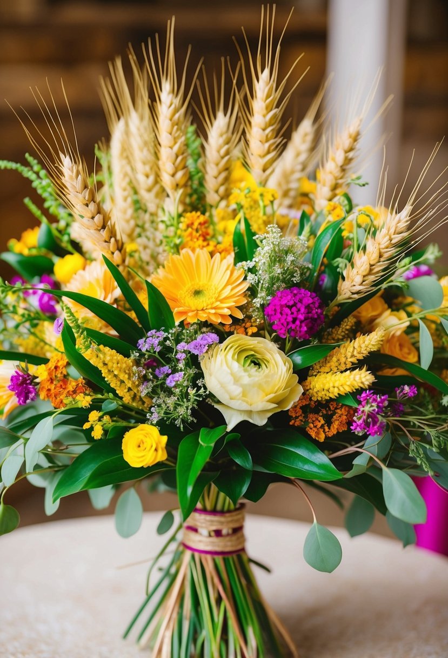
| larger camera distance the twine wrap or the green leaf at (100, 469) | the twine wrap |
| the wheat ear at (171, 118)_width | 3 cm |
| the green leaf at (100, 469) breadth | 4 cm |
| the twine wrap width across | 6 cm |
